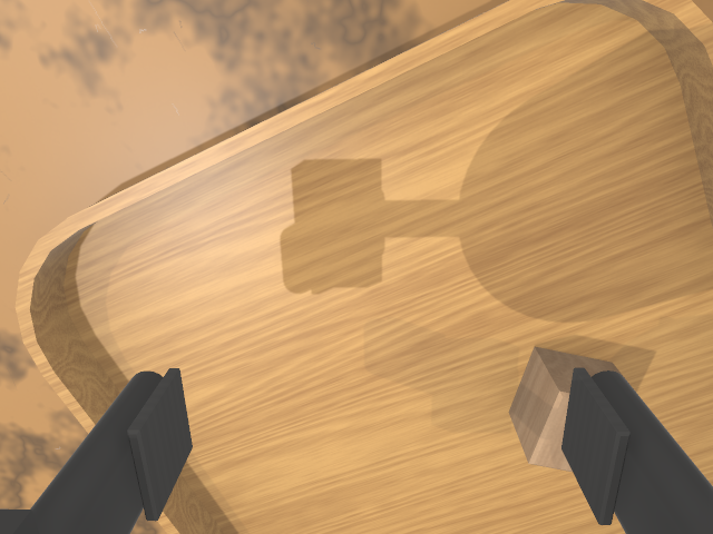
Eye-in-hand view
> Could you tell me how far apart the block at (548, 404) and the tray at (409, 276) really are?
5.5 cm
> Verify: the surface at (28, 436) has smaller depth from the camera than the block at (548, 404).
no
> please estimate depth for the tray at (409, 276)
16.0 cm
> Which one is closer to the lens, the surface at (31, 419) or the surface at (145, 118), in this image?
the surface at (145, 118)
